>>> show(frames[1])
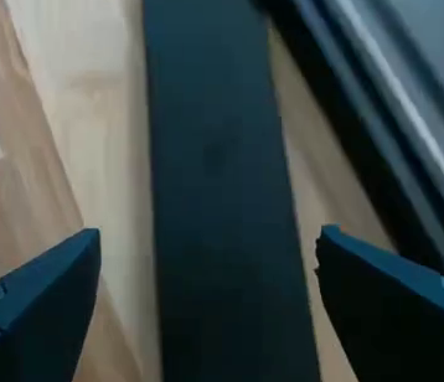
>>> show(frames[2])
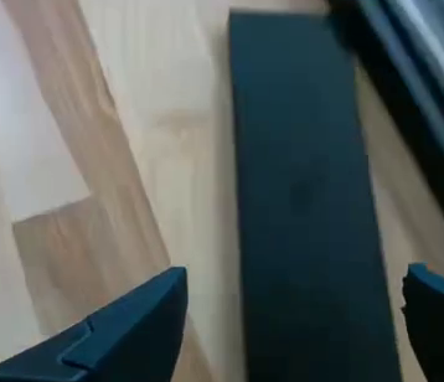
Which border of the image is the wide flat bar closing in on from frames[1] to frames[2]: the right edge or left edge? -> right edge
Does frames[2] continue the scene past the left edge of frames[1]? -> yes
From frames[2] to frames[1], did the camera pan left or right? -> right
